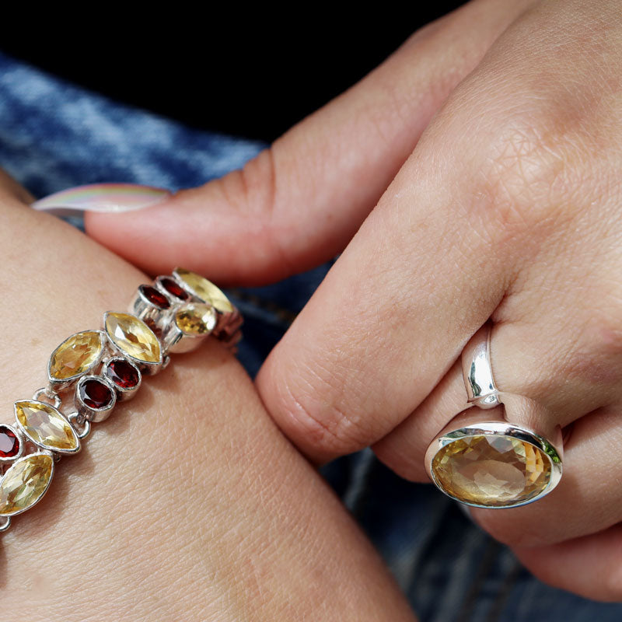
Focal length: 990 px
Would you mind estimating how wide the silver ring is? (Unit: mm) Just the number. 20
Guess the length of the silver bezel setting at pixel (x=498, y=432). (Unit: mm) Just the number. 19
